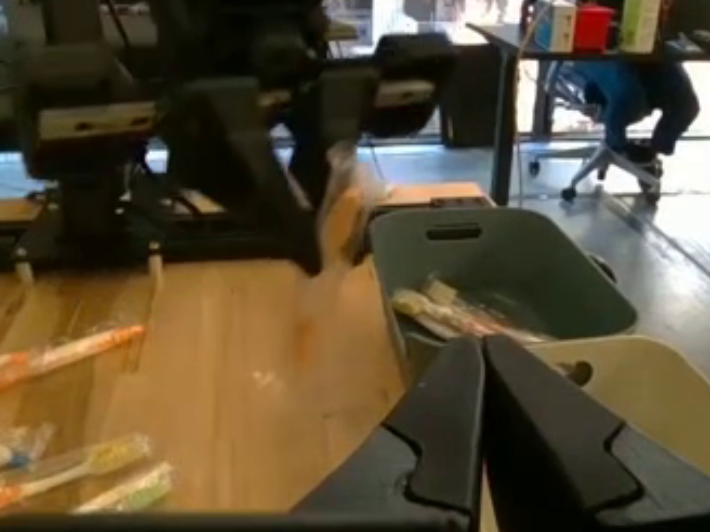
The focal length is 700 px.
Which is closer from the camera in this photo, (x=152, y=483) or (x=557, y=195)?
(x=152, y=483)

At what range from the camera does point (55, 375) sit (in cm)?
49.4

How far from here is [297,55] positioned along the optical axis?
28.8 cm

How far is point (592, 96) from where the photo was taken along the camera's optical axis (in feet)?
9.503

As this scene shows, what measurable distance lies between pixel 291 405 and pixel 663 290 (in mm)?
2251

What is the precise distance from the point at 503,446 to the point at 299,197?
0.634 feet

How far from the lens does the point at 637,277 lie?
2.493m

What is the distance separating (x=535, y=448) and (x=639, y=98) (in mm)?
2963

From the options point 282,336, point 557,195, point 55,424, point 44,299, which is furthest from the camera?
point 557,195

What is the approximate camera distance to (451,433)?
71 mm

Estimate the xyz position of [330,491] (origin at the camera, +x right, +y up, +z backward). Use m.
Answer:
(-0.002, -0.020, -0.062)

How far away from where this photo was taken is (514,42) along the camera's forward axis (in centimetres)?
229.7

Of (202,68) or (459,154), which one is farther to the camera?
(459,154)

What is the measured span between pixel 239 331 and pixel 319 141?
0.290 m

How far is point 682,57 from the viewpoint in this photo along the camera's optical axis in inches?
85.83

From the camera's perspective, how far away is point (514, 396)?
0.264ft

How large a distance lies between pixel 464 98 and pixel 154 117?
3.291 metres

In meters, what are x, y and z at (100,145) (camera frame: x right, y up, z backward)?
(-0.100, 0.048, -0.285)

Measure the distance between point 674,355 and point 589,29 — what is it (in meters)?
2.041

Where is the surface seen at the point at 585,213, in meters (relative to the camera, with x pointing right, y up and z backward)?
(1.044, 0.240, -3.065)

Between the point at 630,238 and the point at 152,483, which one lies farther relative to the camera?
the point at 630,238

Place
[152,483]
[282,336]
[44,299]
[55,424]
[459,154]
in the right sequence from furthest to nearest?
[459,154], [44,299], [282,336], [55,424], [152,483]

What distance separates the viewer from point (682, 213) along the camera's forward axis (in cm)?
303.6
